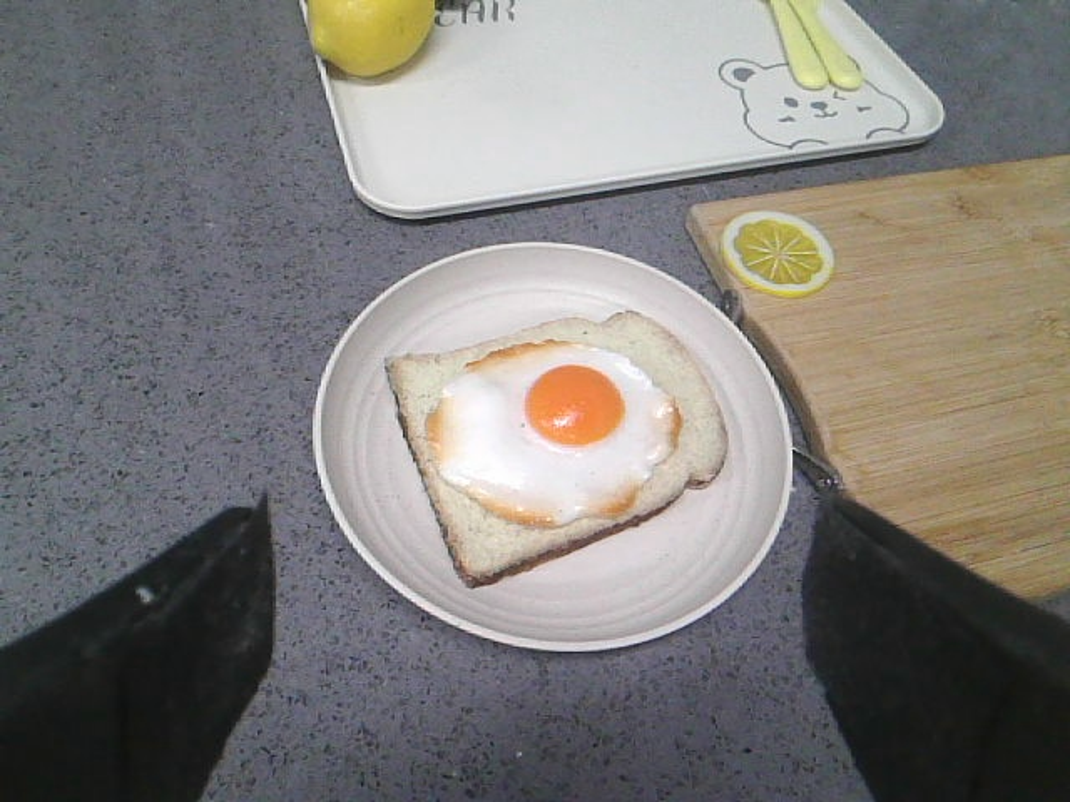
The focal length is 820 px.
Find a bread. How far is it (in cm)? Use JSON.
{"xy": [492, 547], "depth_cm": 31.3}
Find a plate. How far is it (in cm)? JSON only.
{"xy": [637, 585], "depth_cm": 32.2}
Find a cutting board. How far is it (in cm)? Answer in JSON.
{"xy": [923, 368], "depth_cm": 39.4}
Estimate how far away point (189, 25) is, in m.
0.52
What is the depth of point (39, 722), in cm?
6.3
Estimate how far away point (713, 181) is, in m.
0.48
